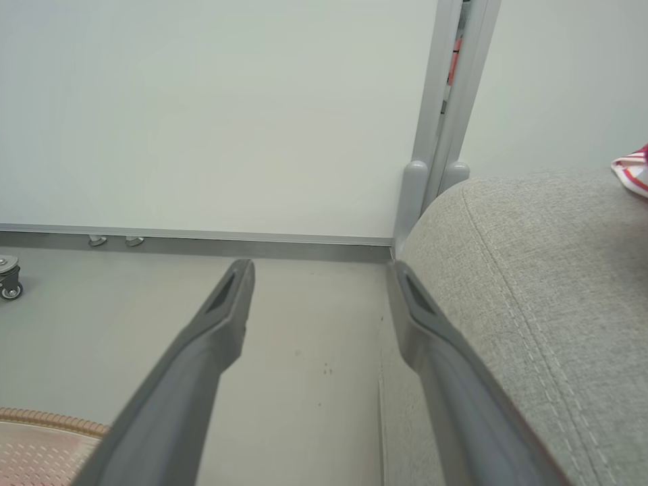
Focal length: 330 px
How far would I have to move to get from the seat seen at x=551, y=283 to the grey upright post seen at x=450, y=101 in a straight line?
Answer:
Approximately 40.3 cm.
For this image, determine the depth of the spot at pixel x=59, y=16.
Answer:
Approximately 43.6 cm.
In this photo, does the seat seen at x=551, y=283 lie less than 8 cm from the point the shot was taken from? (yes/no)
Answer:
No.
Guess how far the grey upright post seen at x=450, y=101 is from the lens.
Answer:
Approximately 49.7 cm.
I want to know how far the spot at pixel x=570, y=305 is from the spot at pixel x=59, y=16.
Answer:
Approximately 67.2 cm.
is the spot at pixel x=570, y=305 closer than 8 cm to the camera
(yes/no)
Answer:
No.
Tell me how far into the scene the spot at pixel x=570, y=432 sits, measured from the camera.
Answer:
Approximately 12.6 cm.
